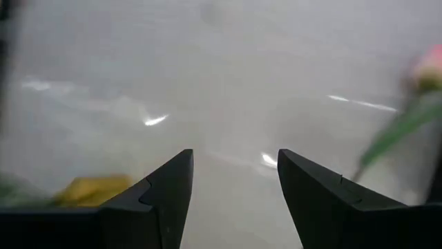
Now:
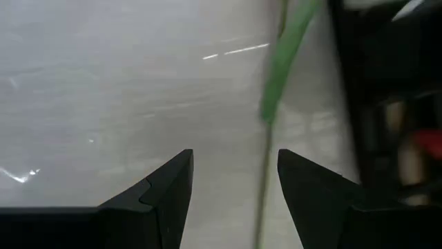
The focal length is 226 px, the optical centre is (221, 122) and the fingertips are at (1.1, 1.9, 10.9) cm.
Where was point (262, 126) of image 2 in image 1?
[358, 167]
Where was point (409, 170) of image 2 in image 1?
out of view
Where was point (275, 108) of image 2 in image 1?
[374, 160]
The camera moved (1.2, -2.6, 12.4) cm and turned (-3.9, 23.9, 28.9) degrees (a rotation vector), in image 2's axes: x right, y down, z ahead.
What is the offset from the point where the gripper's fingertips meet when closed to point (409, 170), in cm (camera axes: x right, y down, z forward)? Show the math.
Same point in image 1: out of view, so can't triangulate
Estimated depth ≈ 18.1 cm
Right of the camera ≈ 15.3 cm
Down from the camera ≈ 3.9 cm
From the fingertips = (right, down, depth) − fingertips = (15.3, 3.9, 18.1) − (1.1, 1.9, 10.9) = (14.2, 2.0, 7.2) cm
Between the fingers? no
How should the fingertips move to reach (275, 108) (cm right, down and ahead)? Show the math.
Same point in image 1: (374, 160)
Lens distortion: small, but the parallax is too slight for a reliable depth
Estimated depth ≈ 18.1 cm
Right of the camera = (x − centre x) × depth ÷ focal length = (275 − 221) × 18.1 ÷ 226 = 4.3 cm
Down from the camera = (y − centre y) × depth ÷ focal length = (108 − 122) × 18.1 ÷ 226 = -1.1 cm
From the fingertips = (right, down, depth) − fingertips = (4.3, -1.1, 18.1) − (1.1, 1.9, 10.9) = (3.2, -3.0, 7.2) cm
Between the fingers? no
